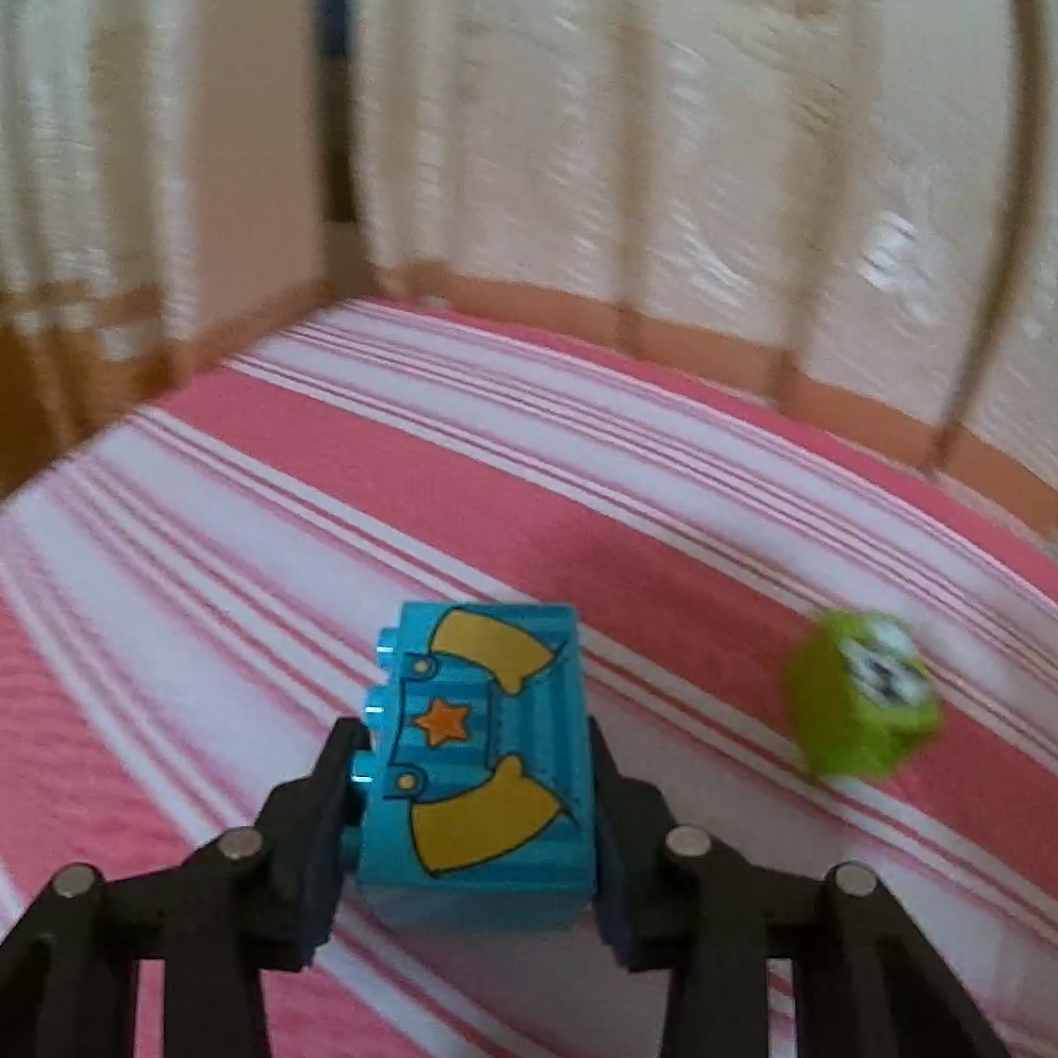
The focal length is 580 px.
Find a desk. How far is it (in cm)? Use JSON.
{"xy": [123, 699], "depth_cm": 15.2}
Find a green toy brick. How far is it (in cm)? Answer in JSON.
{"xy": [864, 699], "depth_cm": 11.7}
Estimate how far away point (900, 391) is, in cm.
22.1
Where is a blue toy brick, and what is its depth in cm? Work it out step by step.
Position in the image: (482, 774)
Edges: (352, 763), (592, 766)
Span in pixels = sqrt((592 - 352)**2 + (766 - 763)**2) = 240 px
Physical span ~ 4.2 cm
Distance from the camera = focal length * physical span / span in pixels = 580 * 4.2 / 240 = 10.2 cm
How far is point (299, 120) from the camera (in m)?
0.263
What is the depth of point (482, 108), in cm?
23.7
